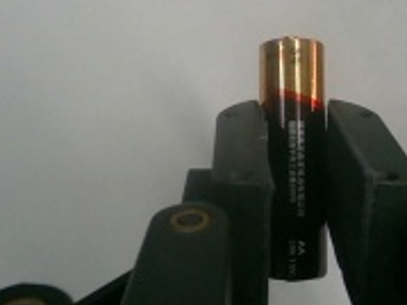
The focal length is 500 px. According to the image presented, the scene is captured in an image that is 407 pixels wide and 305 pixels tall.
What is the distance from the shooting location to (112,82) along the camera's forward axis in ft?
0.581

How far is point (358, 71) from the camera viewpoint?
16.8cm

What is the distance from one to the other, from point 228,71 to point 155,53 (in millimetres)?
27

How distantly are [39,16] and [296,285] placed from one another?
13.3 centimetres

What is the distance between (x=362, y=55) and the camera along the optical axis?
0.169 m

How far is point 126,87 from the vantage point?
0.176m

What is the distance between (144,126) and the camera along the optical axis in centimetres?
17.2

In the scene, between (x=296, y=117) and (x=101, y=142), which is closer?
(x=296, y=117)

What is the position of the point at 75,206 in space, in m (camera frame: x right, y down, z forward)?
(-0.041, 0.017, 0.167)

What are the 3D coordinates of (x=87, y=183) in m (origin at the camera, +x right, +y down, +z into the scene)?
(-0.038, 0.010, 0.169)

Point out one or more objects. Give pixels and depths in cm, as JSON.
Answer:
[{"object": "black battery", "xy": [294, 133], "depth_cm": 9.4}]

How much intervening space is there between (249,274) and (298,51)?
4.4cm

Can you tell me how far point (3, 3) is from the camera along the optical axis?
19.1cm

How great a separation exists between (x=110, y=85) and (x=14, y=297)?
122mm

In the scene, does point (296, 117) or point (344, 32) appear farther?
point (344, 32)

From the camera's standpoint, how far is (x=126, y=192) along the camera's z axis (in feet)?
0.547

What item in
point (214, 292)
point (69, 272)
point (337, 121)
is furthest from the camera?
point (69, 272)

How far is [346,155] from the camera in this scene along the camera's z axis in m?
0.083
